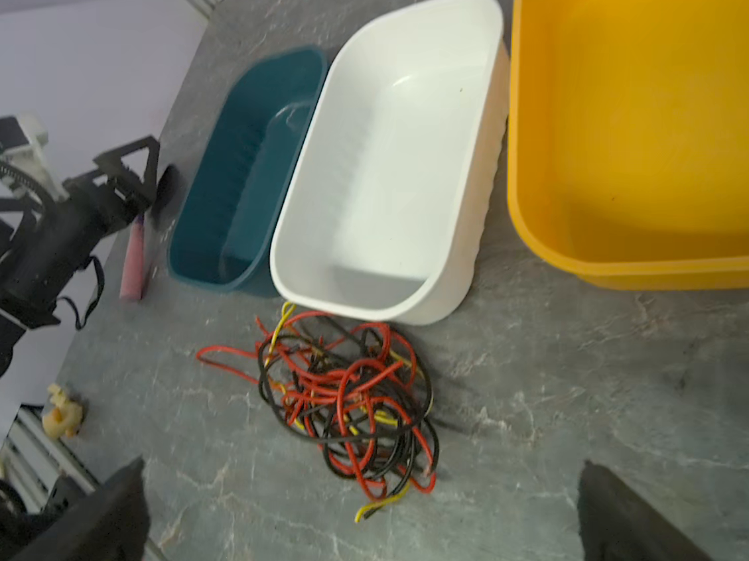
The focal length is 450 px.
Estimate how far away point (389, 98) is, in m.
0.44
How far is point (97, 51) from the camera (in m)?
0.75
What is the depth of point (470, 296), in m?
0.32
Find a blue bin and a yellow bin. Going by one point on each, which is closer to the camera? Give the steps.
Blue bin: pixel (219, 247), depth ≈ 50.8 cm
Yellow bin: pixel (736, 123), depth ≈ 25.7 cm
Depths: 25.7 < 50.8
Closer: yellow bin
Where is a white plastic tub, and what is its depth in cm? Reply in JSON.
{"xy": [374, 249], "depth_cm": 38.4}
